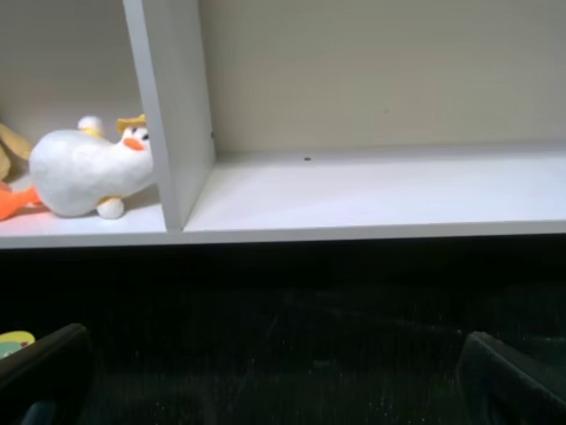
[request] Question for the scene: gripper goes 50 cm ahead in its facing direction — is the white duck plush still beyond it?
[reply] no
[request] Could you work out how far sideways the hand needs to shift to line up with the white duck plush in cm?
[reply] left 16.1
